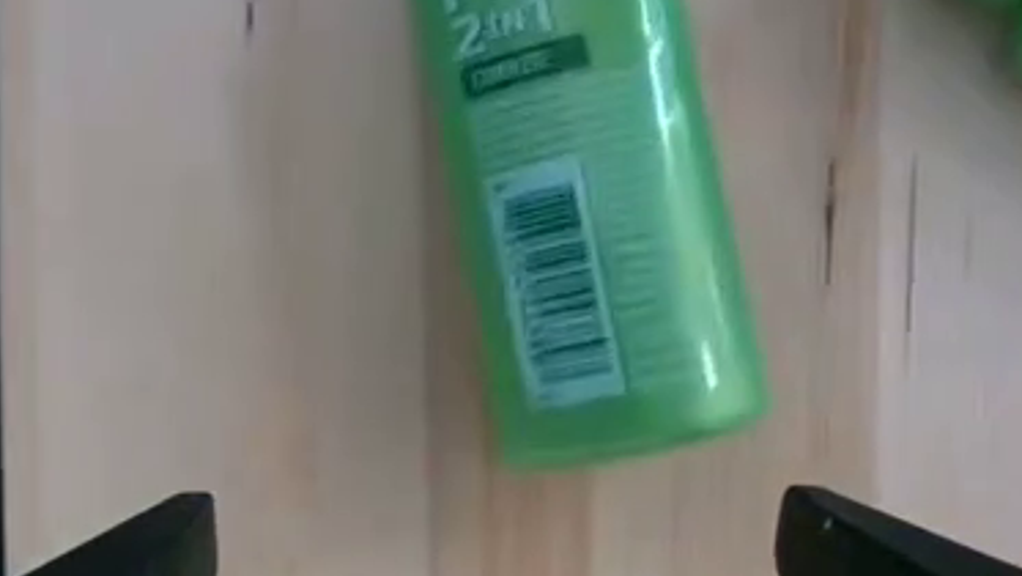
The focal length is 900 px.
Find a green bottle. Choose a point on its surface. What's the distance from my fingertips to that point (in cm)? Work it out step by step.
Where the fingertips would meet: pixel (518, 540), depth ≈ 10.9 cm
Green bottle: pixel (552, 20), depth ≈ 11.3 cm
Forward = object depth - fingertip depth = 11.3 - 10.9 = 0.4 cm
Right of the fingertips ≈ 0.5 cm
Down from the fingertips ≈ -6.5 cm
Straight-line distance = sqrt(forward^2 + right^2 + down^2) = sqrt(0.4^2 + 0.5^2 + (-6.5)^2) = 6.5 cm
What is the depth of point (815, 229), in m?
0.14
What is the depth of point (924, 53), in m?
0.14
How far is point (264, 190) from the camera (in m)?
0.14
